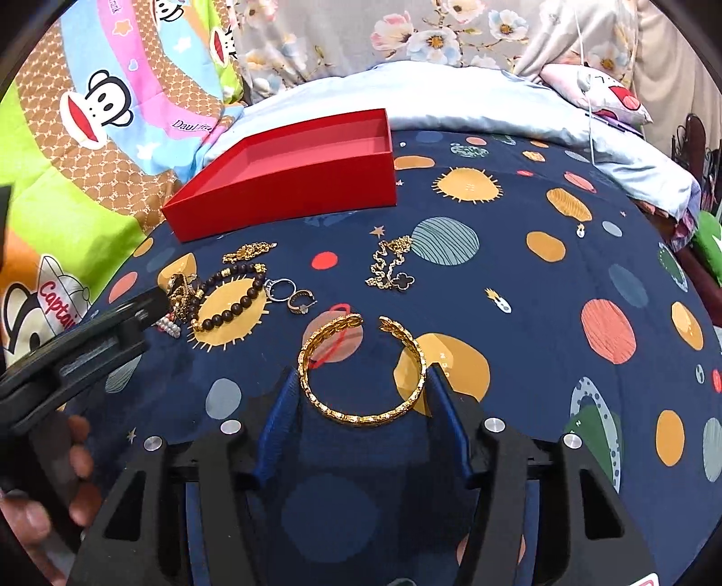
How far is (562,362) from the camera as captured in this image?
0.118 m

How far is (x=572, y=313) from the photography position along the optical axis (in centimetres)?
13.5

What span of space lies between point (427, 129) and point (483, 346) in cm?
38.6

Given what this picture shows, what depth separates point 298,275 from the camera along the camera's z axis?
195mm

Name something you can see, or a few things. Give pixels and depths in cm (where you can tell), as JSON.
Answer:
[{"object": "small silver ring", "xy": [282, 289]}, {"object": "open gold link bangle", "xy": [361, 370]}, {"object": "black clover charm", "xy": [404, 281], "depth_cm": 17.2}, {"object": "shallow red rectangular cardboard box", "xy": [289, 180], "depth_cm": 21.4}]

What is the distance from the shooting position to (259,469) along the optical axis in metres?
0.060

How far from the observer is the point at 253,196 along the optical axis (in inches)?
8.83

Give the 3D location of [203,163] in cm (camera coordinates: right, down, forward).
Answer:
(-30.3, -26.7, 42.0)

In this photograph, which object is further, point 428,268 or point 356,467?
point 428,268

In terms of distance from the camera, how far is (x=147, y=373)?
0.501 ft

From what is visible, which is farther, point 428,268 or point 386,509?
point 428,268

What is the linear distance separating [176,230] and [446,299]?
0.910 ft

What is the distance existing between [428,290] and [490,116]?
0.381 m

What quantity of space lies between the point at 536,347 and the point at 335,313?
11.6cm

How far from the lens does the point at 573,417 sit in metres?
0.098

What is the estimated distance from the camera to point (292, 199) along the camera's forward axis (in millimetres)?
228

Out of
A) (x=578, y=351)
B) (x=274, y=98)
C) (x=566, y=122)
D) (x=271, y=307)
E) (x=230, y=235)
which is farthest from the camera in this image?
(x=274, y=98)

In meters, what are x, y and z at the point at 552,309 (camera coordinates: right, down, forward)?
(0.114, 0.003, 0.140)
